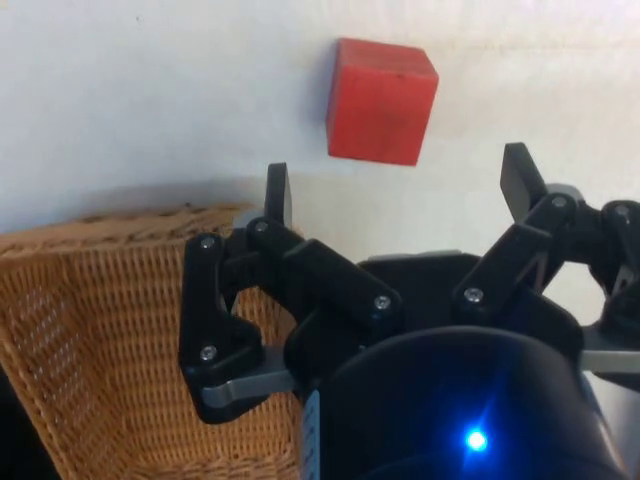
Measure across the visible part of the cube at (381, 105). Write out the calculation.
Real span ~ 6.6 cm
Edge pixels: (374, 161), (389, 44)
Span in pixels = sqrt((389 - 374)**2 + (161 - 44)**2) = 118 px
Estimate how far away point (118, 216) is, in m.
0.387
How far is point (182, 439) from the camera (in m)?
0.504
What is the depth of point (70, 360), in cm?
43.0
